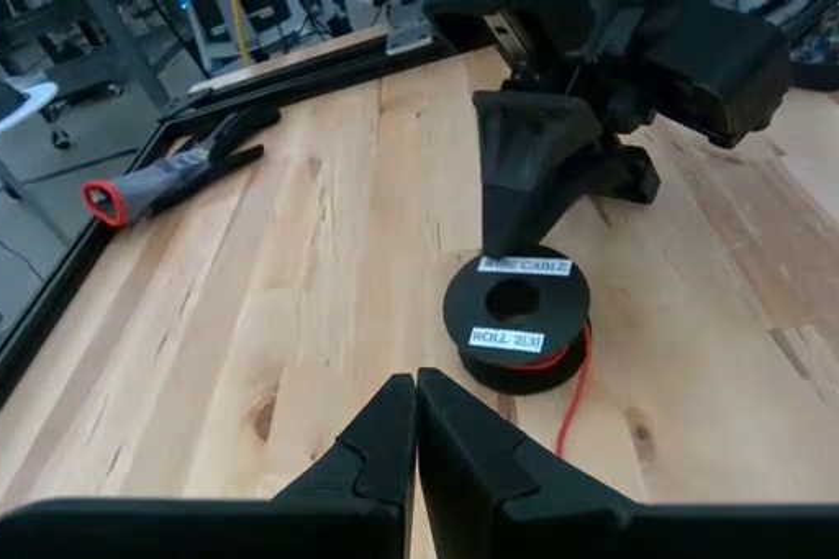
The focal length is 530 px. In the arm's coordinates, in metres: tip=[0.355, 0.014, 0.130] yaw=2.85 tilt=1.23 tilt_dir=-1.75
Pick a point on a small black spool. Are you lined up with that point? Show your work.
Small black spool: pixel (517, 320)
Spot straight below the gripper: below the image
Error right in the image ~ 0.029 m
Error up in the image ~ 0.113 m
Image right, in the arm's axes = (cos(yaw), sin(yaw)) = (cos(2.85), sin(2.85)) = (-0.958, 0.287)
Image up, in the arm's axes = (-sin(yaw), cos(yaw)) = (-0.287, -0.958)
Move = error right * image right + error up * image up = 0.029 * (-0.958, 0.287) + 0.113 * (-0.287, -0.958) = (-0.060, -0.100) m
New position = tip + move = (0.355, 0.014) + (-0.060, -0.100) = (0.295, -0.086) m
Length of the move = sqrt((-0.060)**2 + (-0.100)**2) = 0.117 m
Lined up (within 0.02 m)? 0.117 >= 0.02, so no
